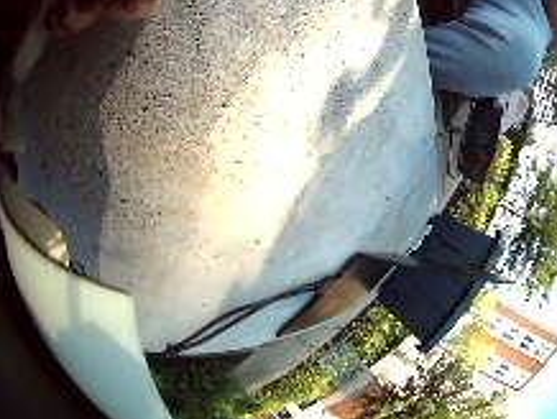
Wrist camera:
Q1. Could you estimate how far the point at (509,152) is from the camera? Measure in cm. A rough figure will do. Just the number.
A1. 227

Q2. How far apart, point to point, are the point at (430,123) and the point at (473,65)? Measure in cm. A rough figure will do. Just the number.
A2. 13

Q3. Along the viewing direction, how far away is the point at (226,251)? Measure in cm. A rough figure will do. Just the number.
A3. 17

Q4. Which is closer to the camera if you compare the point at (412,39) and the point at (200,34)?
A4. point at (200,34)

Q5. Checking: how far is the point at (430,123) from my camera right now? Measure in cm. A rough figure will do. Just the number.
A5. 23

